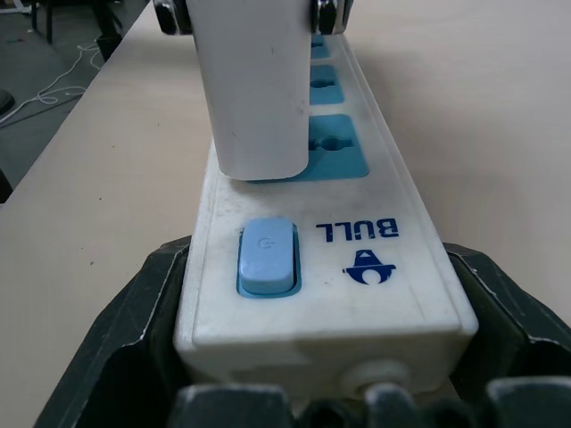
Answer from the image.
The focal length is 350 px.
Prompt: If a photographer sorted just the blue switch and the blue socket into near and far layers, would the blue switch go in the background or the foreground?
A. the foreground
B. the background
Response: A

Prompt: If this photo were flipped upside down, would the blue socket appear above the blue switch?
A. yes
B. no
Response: B

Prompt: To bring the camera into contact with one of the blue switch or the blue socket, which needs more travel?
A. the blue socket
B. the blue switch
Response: A

